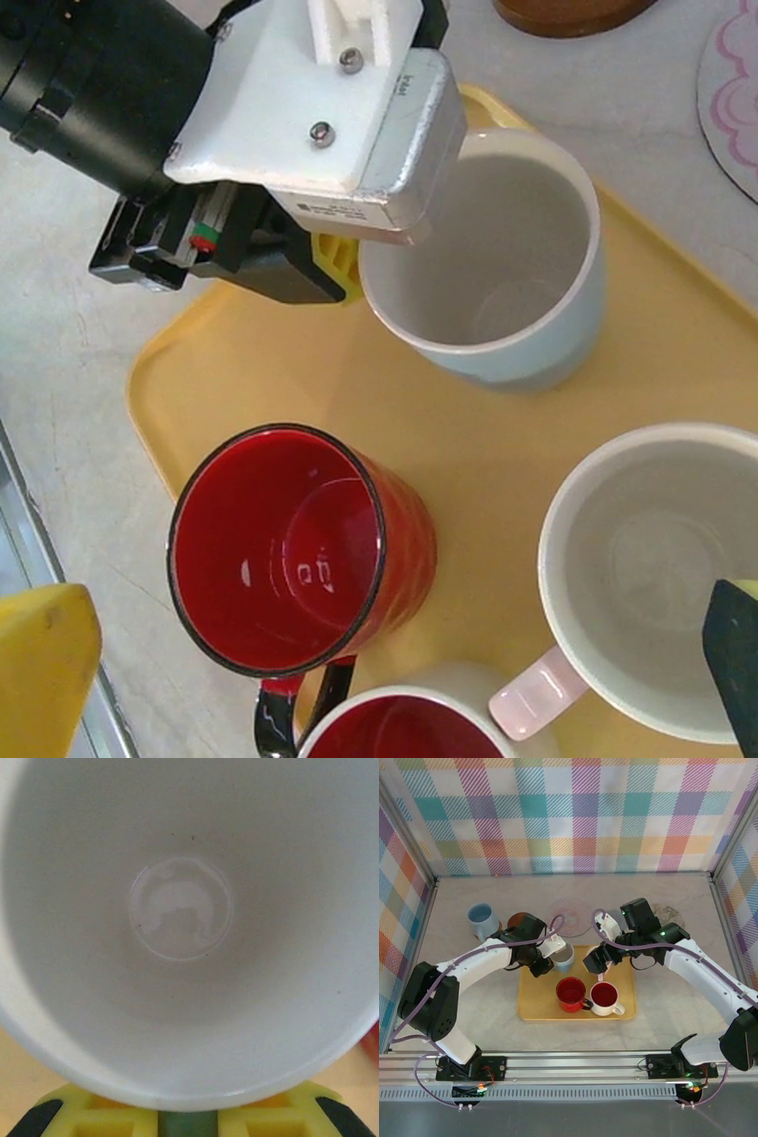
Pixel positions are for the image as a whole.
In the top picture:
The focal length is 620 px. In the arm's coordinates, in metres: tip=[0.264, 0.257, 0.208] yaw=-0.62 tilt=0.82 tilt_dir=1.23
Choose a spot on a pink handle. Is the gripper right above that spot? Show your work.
Pink handle: pixel (539, 695)
Going straight down, the gripper lands at: (526, 594)
Offset right in the picture ~ 0.010 m
Offset up in the picture ~ -0.027 m
Picture right, in the arm's axes = (cos(yaw), sin(yaw)) = (cos(-0.62), sin(-0.62)) = (0.814, -0.581)
Picture up, in the arm's axes = (-sin(yaw), cos(yaw)) = (0.581, 0.814)
Move = offset right * picture right + offset up * picture up = 0.010 * (0.814, -0.581) + (-0.027) * (0.581, 0.814) = (-0.008, -0.028) m
New position = tip + move = (0.264, 0.257) + (-0.008, -0.028) = (0.256, 0.229) m
Length of the move = sqrt((-0.008)**2 + (-0.028)**2) = 0.029 m
Lined up (within 0.02 m)? 0.029 >= 0.02, so no
